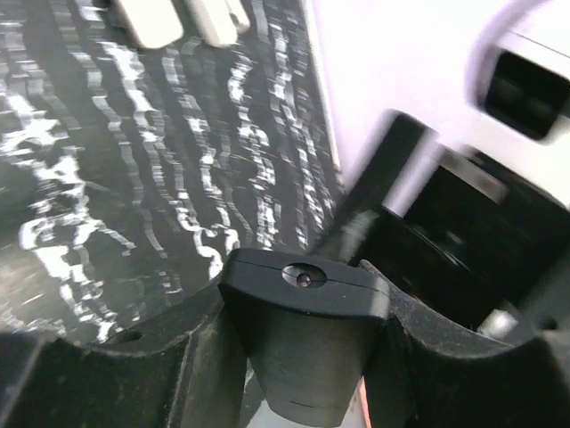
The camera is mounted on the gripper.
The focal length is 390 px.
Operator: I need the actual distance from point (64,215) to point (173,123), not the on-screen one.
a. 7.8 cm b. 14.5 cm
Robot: b.
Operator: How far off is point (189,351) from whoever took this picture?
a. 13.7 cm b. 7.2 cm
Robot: b.
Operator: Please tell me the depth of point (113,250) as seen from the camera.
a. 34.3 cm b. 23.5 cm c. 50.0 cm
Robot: a.
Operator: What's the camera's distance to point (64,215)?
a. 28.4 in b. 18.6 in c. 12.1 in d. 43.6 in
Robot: c.
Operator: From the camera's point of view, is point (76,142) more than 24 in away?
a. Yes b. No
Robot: b.
